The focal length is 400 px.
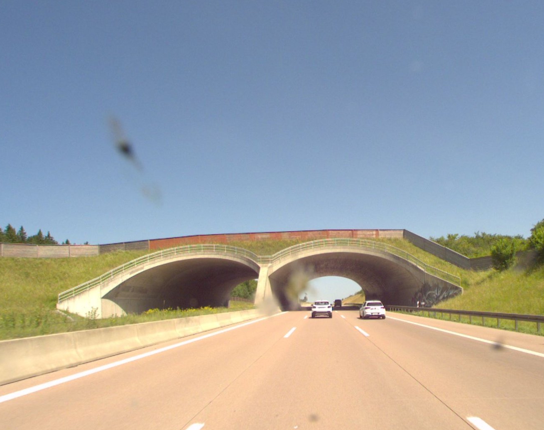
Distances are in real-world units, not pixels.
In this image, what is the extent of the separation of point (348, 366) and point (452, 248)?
54084mm

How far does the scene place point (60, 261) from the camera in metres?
61.8

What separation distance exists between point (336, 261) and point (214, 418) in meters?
67.1

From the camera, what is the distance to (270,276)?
54261mm

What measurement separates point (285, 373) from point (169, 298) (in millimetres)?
70213

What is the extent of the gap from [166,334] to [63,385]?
28.3 ft

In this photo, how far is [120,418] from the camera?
5093mm

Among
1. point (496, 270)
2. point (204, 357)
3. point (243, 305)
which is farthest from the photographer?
point (496, 270)

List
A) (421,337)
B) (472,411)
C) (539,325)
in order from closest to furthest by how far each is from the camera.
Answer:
(472,411) < (421,337) < (539,325)

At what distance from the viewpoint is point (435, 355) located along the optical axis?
388 inches

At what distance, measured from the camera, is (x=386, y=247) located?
189ft

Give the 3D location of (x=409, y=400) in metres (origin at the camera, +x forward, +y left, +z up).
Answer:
(5.48, -2.07, -2.71)

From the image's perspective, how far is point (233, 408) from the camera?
5484 mm

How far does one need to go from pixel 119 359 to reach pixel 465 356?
30.4ft

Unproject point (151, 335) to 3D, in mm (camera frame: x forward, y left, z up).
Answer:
(14906, 4395, -4405)

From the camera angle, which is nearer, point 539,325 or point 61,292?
point 539,325

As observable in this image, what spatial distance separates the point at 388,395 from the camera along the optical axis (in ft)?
19.1

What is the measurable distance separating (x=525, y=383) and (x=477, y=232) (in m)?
59.7

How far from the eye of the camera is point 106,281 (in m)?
54.2

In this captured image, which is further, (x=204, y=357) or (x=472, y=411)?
(x=204, y=357)

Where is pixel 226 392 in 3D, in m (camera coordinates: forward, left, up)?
(6.47, 0.76, -2.92)

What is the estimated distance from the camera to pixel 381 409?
509cm
